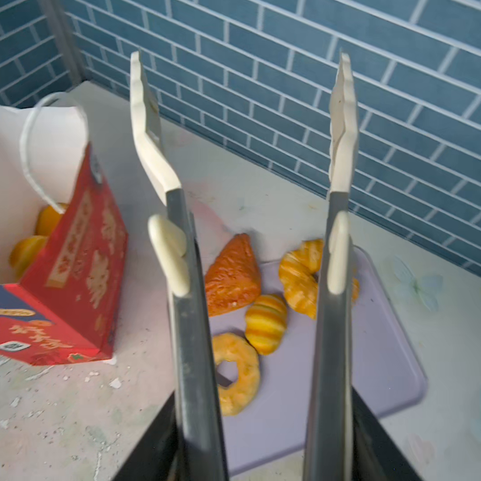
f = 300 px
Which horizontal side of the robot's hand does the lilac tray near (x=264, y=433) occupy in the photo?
Right

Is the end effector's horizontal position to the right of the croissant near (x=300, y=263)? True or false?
False

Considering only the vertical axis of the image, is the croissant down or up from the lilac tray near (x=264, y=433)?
Up

